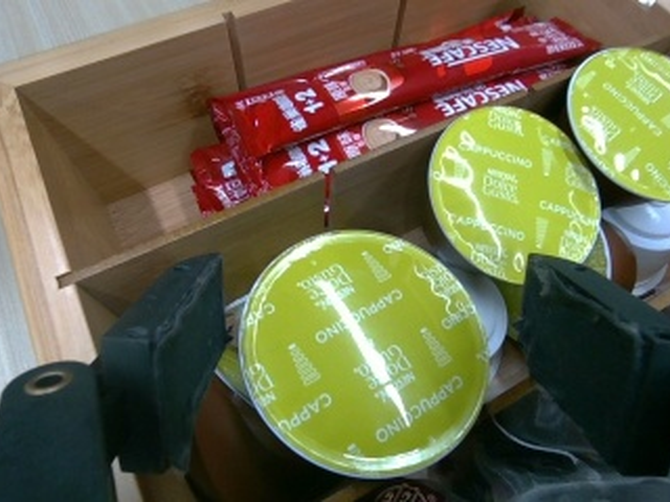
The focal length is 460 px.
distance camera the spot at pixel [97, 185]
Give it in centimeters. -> 17.6 centimeters.
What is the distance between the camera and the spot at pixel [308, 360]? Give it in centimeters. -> 9.2 centimeters.
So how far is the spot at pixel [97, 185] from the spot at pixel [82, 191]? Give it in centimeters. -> 2.1 centimeters.
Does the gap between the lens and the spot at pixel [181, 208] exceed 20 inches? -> Nope.
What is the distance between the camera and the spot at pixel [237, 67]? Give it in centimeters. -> 16.3 centimeters.
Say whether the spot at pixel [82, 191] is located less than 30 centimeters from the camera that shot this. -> Yep.
